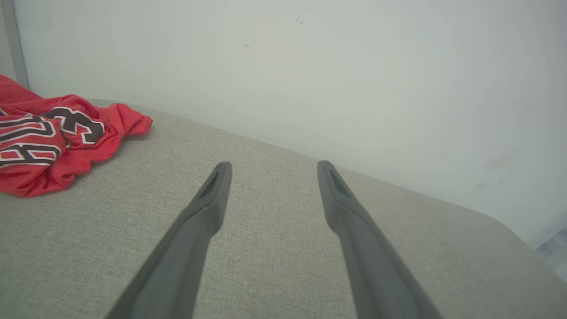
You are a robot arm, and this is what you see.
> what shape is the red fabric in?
it's an irregular, crumpled heap with folds.
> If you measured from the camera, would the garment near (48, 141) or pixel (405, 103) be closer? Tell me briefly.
That would be the garment near (48, 141).
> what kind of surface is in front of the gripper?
it's a flat grey surface with a fabric-like texture, next to a pale wall.
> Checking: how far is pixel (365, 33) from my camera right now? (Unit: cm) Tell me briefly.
Roughly 51.2 cm from the viewpoint.
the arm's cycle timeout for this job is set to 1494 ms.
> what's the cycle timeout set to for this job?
1494 ms
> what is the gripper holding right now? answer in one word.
nothing
